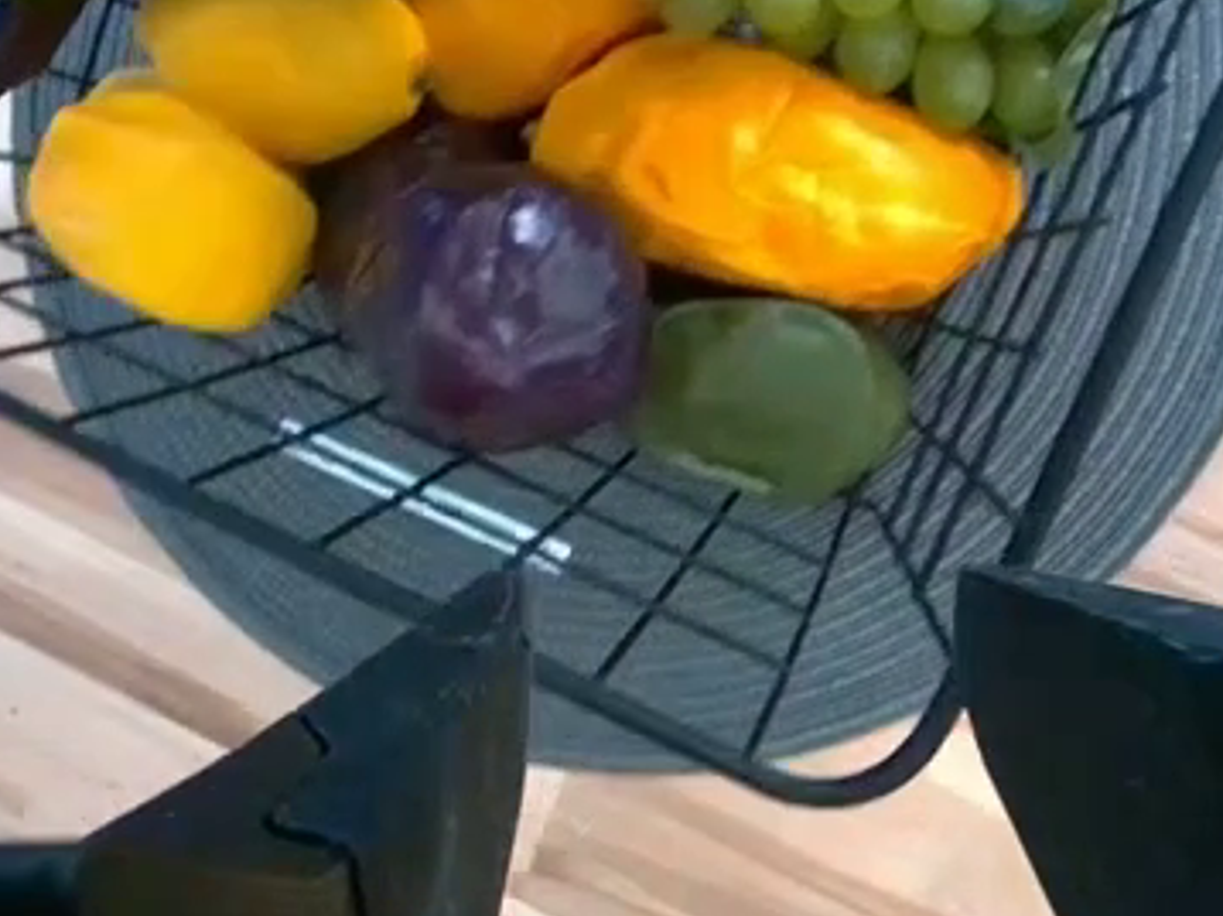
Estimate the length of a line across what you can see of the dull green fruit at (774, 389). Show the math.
Physical span ≈ 4.7 cm
Edges: (741, 490), (803, 305)
Apparent span = √((803 − 741)² + (490 − 305)²) = 195 px
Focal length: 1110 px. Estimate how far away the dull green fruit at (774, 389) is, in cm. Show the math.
Distance = focal length × physical span / apparent span = 1110 × 4.7 / 195 = 26.8 cm
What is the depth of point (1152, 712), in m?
0.07
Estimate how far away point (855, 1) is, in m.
0.23
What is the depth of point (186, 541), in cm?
35.1
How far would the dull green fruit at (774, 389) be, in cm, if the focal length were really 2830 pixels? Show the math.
Distance = focal length × physical span / apparent span = 2830 × 4.7 / 195 = 68.2 cm
